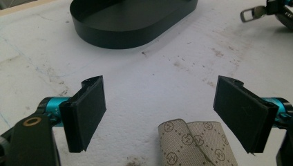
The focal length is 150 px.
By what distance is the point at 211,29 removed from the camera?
11.35 inches

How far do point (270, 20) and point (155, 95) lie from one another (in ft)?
1.161

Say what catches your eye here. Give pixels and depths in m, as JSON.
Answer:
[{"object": "pouch", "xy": [197, 143], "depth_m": 0.111}]

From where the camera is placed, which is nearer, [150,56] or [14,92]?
[14,92]

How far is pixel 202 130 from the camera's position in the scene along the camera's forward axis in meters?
0.123

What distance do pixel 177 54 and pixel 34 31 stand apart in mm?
234

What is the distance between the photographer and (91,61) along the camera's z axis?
0.672 ft

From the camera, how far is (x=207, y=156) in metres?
0.108

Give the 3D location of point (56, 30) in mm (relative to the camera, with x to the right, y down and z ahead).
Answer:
(-150, -88, 247)

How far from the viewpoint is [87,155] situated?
0.129 meters

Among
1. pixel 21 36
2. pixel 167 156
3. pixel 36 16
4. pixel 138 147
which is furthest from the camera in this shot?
pixel 36 16

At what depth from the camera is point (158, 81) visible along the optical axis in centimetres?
19.0

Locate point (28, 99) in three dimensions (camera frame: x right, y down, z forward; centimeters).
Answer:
(-12.7, 1.7, 16.0)

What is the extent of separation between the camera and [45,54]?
0.677 feet

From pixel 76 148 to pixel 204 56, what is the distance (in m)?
0.213

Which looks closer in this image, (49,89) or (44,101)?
(44,101)

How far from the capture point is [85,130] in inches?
3.00

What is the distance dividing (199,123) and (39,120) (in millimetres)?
113
